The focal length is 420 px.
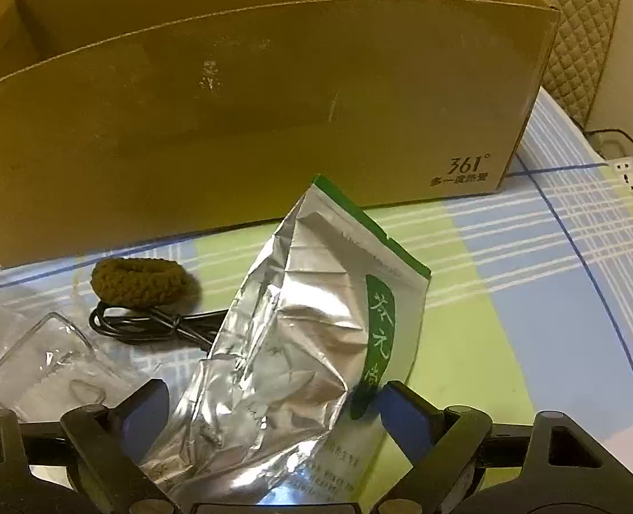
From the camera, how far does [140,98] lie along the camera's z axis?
0.491ft

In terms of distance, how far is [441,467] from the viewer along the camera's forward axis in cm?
6.9

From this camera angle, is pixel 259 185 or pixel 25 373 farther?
pixel 259 185

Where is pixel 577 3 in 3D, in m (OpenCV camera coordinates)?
(0.468, -0.451, 0.540)

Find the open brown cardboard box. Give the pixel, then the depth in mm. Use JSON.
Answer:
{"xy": [219, 121], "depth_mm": 169}

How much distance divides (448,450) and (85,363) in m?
0.151

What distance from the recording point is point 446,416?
0.093 meters

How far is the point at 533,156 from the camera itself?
10.65 inches

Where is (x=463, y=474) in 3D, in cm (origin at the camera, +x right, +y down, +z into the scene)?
(2.9, 4.0, 6.9)

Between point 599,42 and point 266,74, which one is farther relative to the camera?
point 599,42

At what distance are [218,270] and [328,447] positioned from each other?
0.127m

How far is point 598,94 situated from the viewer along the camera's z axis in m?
0.707

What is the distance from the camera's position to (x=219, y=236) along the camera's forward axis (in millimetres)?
233

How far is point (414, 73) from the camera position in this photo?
6.49 inches

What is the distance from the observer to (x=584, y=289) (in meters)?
0.211

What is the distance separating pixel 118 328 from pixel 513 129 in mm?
226

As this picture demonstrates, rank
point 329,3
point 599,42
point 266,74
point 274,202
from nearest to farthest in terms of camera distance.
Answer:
point 329,3, point 266,74, point 274,202, point 599,42

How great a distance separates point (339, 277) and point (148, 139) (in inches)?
3.96
